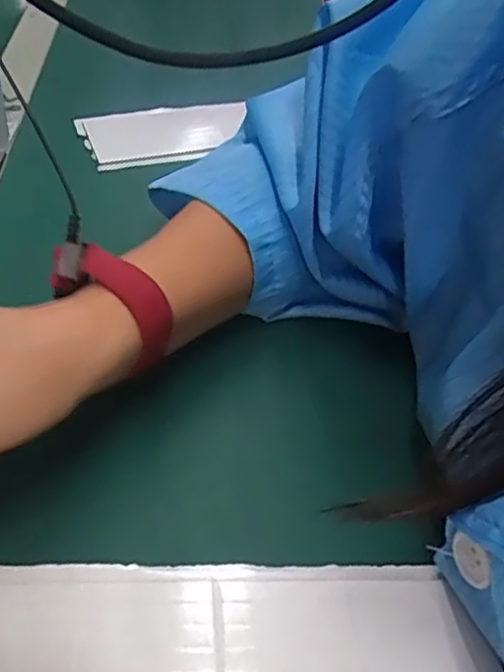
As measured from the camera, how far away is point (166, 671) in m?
0.216

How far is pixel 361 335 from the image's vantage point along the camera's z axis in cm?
35.0

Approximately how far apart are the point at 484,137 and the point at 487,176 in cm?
1.5

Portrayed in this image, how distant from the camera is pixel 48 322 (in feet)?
0.776

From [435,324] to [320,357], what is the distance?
0.063 metres

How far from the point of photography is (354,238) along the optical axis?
29.1cm

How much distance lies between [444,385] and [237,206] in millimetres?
125

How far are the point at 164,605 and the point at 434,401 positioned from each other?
0.438 feet

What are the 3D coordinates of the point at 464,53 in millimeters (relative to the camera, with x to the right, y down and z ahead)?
(73, -99, 229)

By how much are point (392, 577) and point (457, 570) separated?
0.086 feet

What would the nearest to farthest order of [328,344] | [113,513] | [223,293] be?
[113,513], [223,293], [328,344]

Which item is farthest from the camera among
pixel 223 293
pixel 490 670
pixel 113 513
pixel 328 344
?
pixel 328 344

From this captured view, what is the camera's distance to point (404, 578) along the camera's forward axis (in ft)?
0.831

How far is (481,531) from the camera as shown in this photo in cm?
21.1

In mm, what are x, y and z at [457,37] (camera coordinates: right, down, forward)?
(72, -106, 232)

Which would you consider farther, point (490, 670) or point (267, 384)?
point (267, 384)

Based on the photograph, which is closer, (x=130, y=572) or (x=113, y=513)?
(x=130, y=572)

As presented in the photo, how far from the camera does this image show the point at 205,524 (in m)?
0.269

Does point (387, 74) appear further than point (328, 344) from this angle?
No

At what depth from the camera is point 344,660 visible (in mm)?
227

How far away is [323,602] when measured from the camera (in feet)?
0.786

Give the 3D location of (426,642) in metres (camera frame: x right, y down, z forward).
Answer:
(0.061, 0.108, 0.236)

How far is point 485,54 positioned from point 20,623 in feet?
0.839
